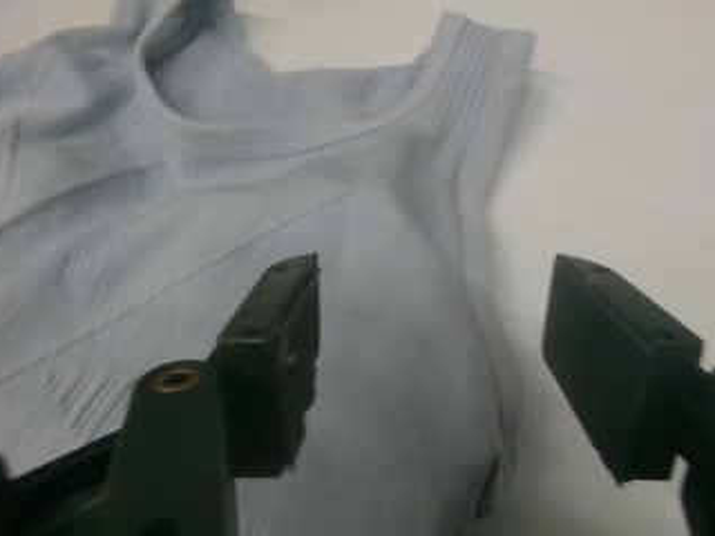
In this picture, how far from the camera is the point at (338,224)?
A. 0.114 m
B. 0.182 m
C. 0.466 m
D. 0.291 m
B
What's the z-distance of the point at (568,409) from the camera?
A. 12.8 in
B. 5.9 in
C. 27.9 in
B
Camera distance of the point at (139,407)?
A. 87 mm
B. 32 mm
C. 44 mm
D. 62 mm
D
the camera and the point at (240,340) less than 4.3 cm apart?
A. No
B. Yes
A
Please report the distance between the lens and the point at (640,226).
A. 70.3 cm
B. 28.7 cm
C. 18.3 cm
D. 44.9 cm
C
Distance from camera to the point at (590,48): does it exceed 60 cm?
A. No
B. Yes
A
